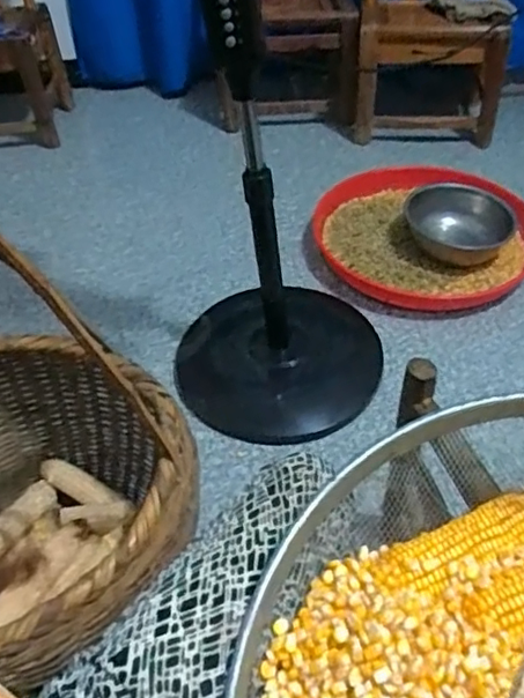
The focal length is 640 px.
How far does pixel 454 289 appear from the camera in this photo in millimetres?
1205

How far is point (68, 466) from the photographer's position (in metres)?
0.899

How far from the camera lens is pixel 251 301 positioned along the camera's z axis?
47.56 inches

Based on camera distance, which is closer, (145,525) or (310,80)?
(145,525)

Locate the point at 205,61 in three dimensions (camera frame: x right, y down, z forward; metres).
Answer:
(-0.155, -0.787, 1.707)

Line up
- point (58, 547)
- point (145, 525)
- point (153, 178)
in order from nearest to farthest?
point (145, 525) < point (58, 547) < point (153, 178)

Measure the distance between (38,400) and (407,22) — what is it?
1.219m

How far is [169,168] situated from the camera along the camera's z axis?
1535mm

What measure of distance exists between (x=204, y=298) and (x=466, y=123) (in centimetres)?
85.5

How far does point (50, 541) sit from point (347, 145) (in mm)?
1196

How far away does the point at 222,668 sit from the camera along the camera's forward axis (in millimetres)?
426

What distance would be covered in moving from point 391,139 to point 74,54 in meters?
0.928

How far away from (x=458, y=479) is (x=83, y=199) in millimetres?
1148

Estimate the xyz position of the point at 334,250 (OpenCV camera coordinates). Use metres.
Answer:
(0.149, -0.203, 1.294)

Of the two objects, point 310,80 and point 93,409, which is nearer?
point 93,409

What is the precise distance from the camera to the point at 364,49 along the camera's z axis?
56.28 inches

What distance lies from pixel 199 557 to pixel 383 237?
3.114 ft

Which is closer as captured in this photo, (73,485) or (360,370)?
(73,485)

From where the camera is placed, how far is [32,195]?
4.929ft

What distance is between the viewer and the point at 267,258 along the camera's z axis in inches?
39.22

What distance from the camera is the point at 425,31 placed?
141.3cm

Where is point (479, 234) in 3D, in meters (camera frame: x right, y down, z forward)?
(0.446, -0.237, 1.285)

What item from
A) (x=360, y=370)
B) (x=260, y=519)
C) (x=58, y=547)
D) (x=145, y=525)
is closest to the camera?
(x=260, y=519)
